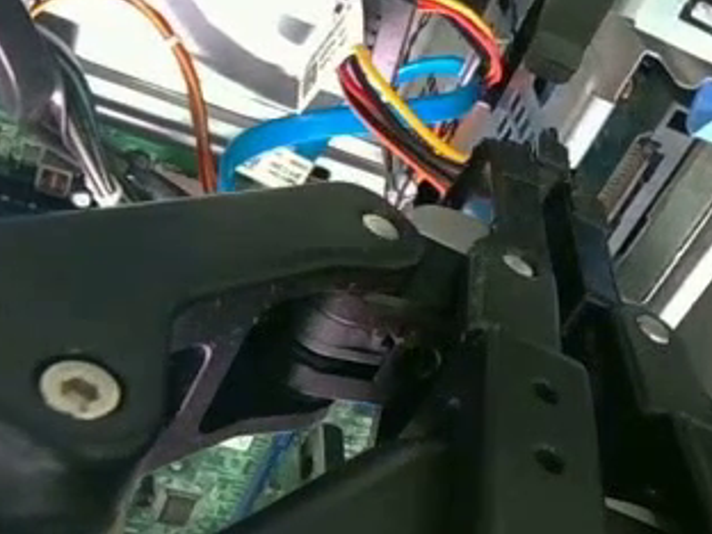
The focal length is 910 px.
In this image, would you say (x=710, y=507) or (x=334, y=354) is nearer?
(x=710, y=507)

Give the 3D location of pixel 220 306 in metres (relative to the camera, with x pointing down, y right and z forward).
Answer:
(0.004, -0.013, 0.090)

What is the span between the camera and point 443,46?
26.1cm

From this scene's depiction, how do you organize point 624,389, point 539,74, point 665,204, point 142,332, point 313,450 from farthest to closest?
point 313,450 > point 665,204 > point 539,74 > point 624,389 > point 142,332

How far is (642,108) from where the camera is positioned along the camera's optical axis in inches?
6.92

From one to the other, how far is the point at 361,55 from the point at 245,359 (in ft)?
0.253

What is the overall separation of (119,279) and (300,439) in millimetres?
307

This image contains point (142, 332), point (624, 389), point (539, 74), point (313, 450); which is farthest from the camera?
point (313, 450)

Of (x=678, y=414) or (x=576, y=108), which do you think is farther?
(x=576, y=108)

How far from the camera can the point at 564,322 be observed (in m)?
0.126

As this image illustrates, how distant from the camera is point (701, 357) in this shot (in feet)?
0.870

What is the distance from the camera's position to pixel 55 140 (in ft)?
0.811

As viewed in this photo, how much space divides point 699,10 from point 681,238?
0.194 ft

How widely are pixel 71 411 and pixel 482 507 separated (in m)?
0.032

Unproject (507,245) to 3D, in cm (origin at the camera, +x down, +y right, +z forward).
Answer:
(-0.3, 2.0, 11.9)

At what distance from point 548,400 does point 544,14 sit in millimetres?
73

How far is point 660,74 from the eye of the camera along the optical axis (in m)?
0.173

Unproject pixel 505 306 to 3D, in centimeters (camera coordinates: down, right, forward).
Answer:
(0.5, 1.8, 10.5)

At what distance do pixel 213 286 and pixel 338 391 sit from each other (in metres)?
0.028

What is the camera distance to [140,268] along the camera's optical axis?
8.7 cm

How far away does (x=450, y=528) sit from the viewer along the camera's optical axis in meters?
0.076

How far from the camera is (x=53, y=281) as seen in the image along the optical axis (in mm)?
81

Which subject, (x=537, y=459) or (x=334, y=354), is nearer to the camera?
(x=537, y=459)
